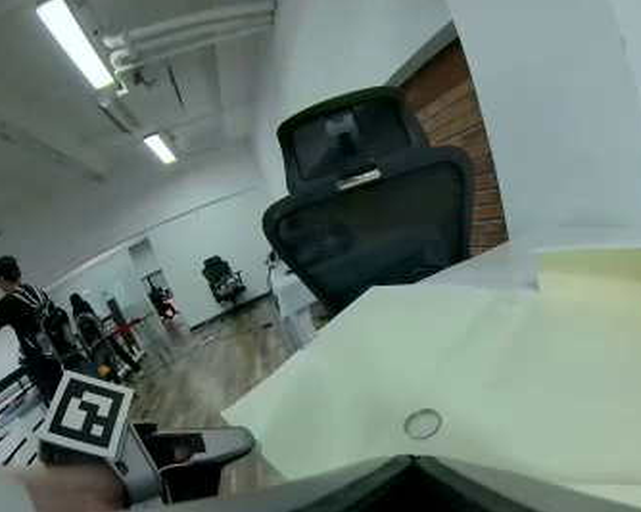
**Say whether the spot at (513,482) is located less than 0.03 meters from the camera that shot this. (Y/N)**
N

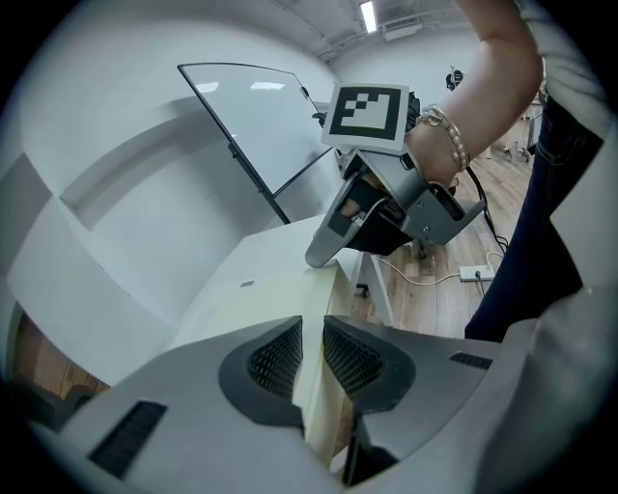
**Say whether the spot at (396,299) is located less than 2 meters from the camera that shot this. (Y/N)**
Y

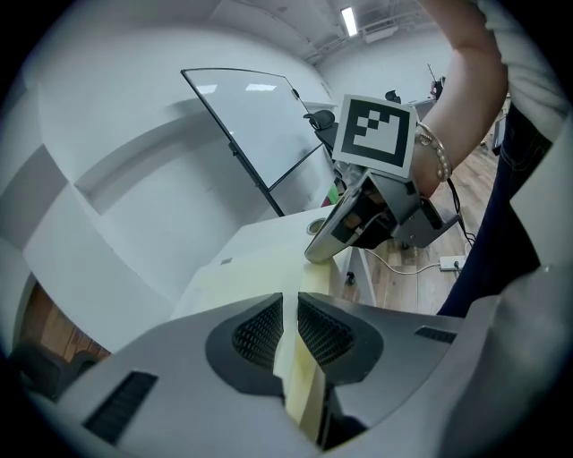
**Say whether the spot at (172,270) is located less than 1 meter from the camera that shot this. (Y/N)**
Y

